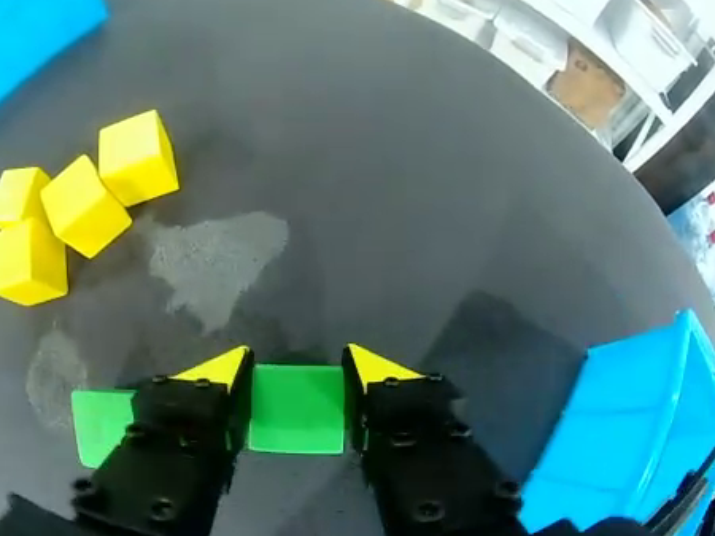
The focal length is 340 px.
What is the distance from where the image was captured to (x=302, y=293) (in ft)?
0.443

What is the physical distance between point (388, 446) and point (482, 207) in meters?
0.130

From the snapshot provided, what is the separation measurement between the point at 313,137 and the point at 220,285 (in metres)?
0.086

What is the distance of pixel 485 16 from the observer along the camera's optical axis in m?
0.863

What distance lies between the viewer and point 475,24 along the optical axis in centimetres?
91.1

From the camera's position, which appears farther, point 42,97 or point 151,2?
point 151,2

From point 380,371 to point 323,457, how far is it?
0.172 ft

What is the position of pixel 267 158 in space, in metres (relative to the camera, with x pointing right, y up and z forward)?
(-0.042, 0.052, 0.150)

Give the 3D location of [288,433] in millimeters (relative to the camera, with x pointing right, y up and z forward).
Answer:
(-21, -55, 99)

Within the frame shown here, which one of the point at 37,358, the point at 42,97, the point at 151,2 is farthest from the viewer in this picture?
the point at 151,2

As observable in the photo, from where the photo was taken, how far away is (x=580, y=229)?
0.173 m

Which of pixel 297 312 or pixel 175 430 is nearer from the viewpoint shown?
pixel 175 430

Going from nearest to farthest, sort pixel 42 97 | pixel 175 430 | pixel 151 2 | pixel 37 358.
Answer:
1. pixel 175 430
2. pixel 37 358
3. pixel 42 97
4. pixel 151 2

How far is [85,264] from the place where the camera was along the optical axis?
4.66 inches

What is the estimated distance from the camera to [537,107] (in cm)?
19.9

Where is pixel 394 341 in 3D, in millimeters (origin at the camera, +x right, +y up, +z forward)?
(16, -30, 136)

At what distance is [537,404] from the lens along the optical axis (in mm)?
137

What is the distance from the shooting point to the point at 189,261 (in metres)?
0.130

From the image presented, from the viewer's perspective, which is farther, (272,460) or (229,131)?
(229,131)

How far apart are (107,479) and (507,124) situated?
24.4cm

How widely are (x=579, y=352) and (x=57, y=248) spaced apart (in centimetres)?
26.8

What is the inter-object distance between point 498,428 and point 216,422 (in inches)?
4.78

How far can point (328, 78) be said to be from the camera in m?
0.172
